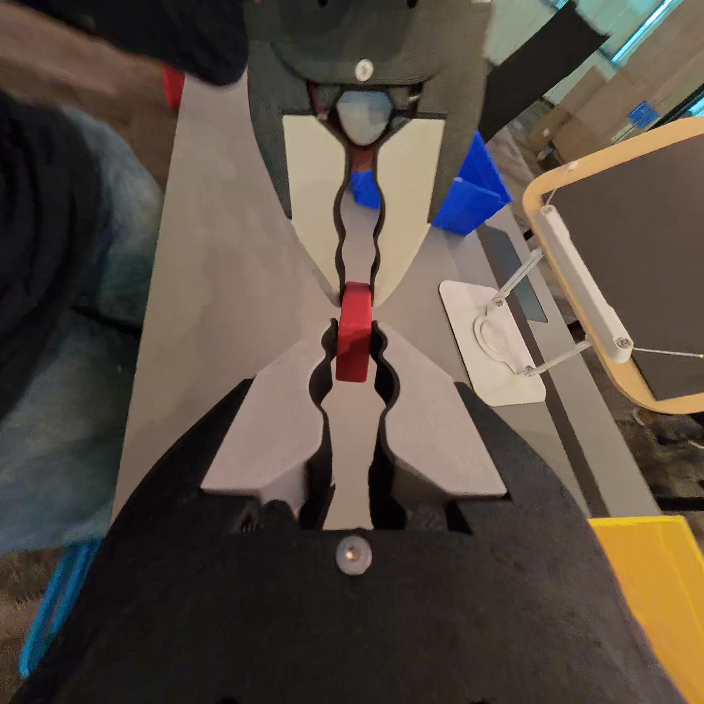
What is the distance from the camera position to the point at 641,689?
0.040m

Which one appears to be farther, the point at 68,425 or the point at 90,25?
the point at 68,425

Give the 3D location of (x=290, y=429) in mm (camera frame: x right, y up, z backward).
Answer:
(-16, -20, -77)

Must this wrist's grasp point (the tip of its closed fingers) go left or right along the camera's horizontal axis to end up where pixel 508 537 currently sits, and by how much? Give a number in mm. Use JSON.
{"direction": "right", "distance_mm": 29}

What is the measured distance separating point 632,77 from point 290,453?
440.0 cm

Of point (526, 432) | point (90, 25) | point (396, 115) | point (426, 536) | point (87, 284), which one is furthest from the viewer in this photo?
point (526, 432)

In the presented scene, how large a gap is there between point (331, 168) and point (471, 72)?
6.3cm

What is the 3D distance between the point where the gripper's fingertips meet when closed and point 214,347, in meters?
0.208

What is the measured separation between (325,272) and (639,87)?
165.90 inches

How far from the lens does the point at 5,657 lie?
0.580 meters

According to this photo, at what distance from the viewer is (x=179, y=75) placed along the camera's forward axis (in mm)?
1268

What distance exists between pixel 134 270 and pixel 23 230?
11.0 cm

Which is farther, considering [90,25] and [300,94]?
[90,25]

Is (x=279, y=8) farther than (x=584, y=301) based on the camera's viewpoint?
No

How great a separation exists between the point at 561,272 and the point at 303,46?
1.242 ft

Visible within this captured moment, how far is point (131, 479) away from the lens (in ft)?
0.763

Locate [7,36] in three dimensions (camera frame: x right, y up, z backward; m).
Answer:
(-1.368, 1.254, -1.173)

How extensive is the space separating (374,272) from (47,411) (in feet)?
1.020

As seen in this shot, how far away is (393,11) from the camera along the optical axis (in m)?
0.102

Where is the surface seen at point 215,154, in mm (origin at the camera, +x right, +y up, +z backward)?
(-194, 280, -419)

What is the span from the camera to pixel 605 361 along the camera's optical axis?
12.68 inches

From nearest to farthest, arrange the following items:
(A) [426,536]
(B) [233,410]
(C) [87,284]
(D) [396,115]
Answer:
(A) [426,536], (B) [233,410], (D) [396,115], (C) [87,284]

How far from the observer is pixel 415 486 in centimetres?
6.7

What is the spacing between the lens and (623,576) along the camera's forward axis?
14.62 inches

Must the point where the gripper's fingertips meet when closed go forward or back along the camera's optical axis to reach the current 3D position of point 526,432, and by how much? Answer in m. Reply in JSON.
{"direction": "forward", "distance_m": 0.291}

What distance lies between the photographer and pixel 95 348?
1.004ft

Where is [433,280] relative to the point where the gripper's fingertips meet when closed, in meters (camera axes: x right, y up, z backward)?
(0.140, 0.108, -0.358)
